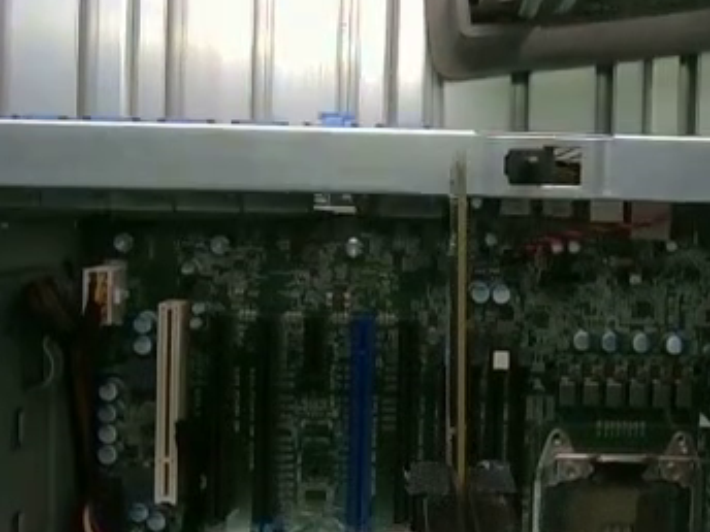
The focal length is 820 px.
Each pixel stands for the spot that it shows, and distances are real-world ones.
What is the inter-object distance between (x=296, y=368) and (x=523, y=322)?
10.2 cm

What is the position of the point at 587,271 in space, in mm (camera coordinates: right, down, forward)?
(103, 2, 356)

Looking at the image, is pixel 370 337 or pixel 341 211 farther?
pixel 370 337

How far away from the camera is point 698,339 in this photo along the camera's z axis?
0.355 meters

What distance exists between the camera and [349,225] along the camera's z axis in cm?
35.9

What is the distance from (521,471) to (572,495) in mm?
26

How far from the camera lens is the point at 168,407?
351mm

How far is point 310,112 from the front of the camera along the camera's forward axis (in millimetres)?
371

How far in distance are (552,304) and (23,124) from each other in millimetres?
232

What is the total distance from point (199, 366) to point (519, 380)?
0.459 feet

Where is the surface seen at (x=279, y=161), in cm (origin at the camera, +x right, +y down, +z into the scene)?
(-1.9, -2.7, 20.8)

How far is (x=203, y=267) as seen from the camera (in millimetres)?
363

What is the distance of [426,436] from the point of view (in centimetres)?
36.2

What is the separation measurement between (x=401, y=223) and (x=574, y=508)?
0.149 m

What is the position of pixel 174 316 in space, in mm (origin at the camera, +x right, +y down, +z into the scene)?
(-75, 21, 350)

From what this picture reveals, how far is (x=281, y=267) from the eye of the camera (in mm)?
361

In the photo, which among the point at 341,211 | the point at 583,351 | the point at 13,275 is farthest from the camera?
the point at 583,351

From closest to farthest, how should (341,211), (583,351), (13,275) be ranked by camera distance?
(13,275) < (341,211) < (583,351)

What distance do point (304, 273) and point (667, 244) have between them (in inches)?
6.24

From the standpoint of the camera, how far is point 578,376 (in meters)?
0.357

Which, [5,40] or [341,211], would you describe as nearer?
[341,211]

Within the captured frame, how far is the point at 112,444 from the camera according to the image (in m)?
0.365

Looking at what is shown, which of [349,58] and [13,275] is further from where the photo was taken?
[349,58]
